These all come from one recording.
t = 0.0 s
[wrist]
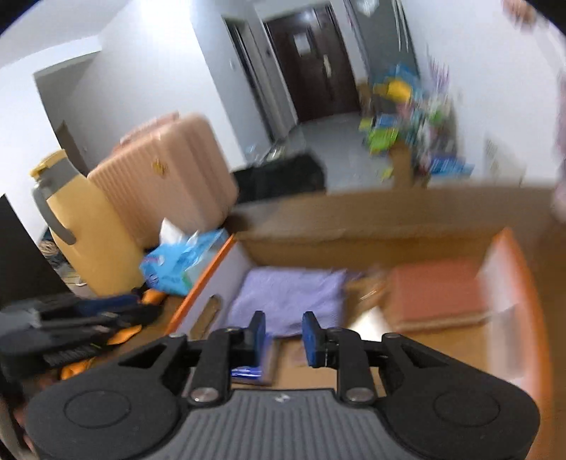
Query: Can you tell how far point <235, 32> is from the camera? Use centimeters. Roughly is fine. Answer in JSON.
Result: {"result_cm": 250}
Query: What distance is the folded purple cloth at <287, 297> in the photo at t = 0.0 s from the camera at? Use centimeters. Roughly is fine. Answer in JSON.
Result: {"result_cm": 28}
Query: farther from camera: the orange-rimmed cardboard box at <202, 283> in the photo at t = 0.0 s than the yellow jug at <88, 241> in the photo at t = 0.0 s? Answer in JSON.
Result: {"result": false}
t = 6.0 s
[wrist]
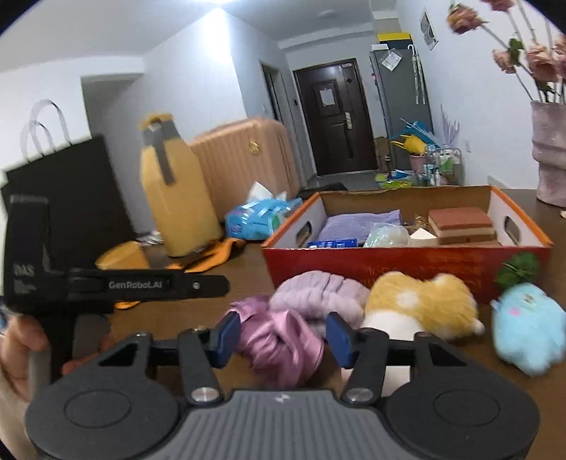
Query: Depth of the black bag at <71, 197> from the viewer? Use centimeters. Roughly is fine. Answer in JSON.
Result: {"result_cm": 38}
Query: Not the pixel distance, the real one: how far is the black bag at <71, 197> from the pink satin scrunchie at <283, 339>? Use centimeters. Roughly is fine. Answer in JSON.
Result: {"result_cm": 48}
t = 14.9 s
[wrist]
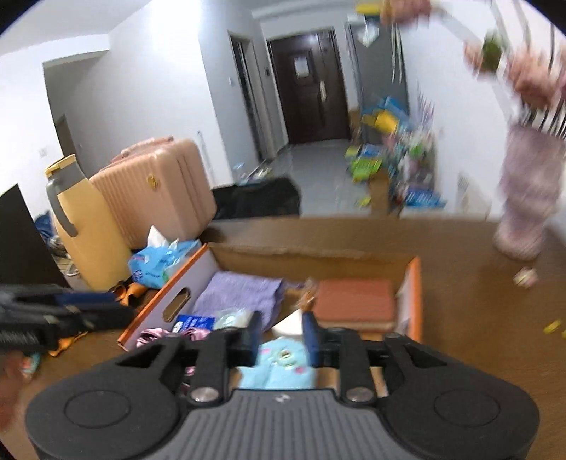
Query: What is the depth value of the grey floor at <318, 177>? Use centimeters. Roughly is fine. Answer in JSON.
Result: {"result_cm": 298}
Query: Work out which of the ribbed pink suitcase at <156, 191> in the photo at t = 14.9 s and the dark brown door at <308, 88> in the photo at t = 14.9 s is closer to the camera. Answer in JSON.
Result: {"result": "ribbed pink suitcase"}
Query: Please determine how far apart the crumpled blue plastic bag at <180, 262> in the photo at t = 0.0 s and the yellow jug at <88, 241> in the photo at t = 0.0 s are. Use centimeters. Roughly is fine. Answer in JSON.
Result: {"result_cm": 19}
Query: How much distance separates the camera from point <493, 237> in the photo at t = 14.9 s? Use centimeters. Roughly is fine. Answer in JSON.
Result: {"result_cm": 40}
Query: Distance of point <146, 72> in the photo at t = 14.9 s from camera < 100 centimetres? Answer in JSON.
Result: {"result": false}
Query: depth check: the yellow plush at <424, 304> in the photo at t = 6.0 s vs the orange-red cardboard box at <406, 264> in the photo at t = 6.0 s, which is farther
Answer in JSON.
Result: {"result": "orange-red cardboard box"}
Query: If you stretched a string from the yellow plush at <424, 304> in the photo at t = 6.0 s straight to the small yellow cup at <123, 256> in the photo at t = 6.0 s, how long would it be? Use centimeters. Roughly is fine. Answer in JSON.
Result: {"result_cm": 47}
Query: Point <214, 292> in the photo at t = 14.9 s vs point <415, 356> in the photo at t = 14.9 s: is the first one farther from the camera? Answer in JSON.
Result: {"result": true}
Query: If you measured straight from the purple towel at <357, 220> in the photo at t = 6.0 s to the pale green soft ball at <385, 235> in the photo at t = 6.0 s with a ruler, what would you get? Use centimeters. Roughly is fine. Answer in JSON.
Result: {"result_cm": 10}
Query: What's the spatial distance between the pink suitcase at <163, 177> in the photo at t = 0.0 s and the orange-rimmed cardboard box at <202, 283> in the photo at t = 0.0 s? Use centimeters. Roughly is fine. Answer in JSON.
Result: {"result_cm": 23}
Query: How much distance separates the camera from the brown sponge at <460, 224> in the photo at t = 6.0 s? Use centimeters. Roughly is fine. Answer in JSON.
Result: {"result_cm": 32}
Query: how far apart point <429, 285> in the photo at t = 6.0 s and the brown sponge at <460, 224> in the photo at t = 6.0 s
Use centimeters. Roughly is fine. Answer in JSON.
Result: {"result_cm": 19}
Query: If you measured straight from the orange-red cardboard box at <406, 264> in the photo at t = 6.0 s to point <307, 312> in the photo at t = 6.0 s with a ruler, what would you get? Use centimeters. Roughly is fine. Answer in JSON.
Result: {"result_cm": 11}
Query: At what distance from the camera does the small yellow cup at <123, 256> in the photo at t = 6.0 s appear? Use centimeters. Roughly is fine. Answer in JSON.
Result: {"result_cm": 42}
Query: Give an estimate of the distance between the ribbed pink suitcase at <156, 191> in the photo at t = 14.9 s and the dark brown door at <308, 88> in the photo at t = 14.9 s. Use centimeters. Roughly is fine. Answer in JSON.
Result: {"result_cm": 432}
